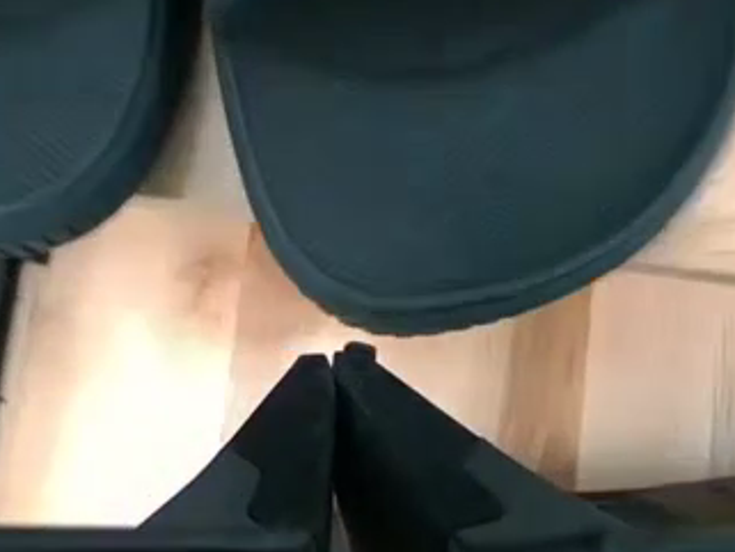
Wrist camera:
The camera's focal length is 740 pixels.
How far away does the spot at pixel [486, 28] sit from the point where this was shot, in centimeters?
~13.1 cm
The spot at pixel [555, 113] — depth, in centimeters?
~13.2 cm
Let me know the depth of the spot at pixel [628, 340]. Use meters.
~0.280 m
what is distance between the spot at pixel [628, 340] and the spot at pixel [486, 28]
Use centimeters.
~17.8 cm
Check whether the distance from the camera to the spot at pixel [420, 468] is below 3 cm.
no
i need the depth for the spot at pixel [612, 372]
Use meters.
~0.278 m
